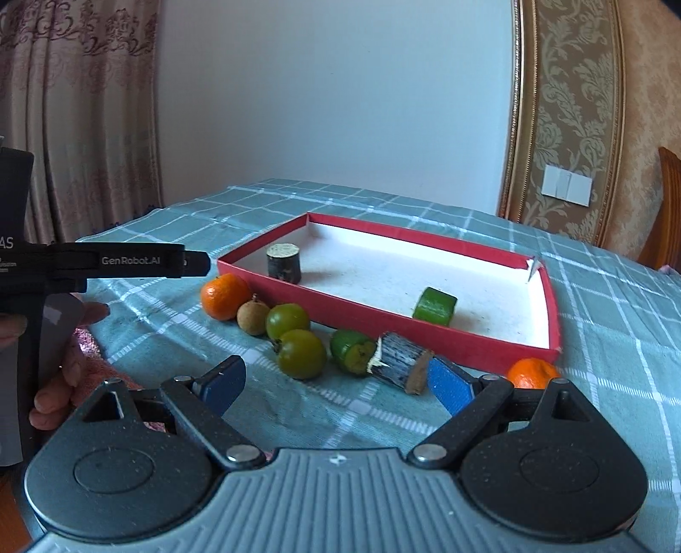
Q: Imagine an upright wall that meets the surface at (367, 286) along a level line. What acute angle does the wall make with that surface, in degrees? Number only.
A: 89
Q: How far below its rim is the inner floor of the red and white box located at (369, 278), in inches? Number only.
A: 1.2
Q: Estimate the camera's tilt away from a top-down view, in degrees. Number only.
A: 62
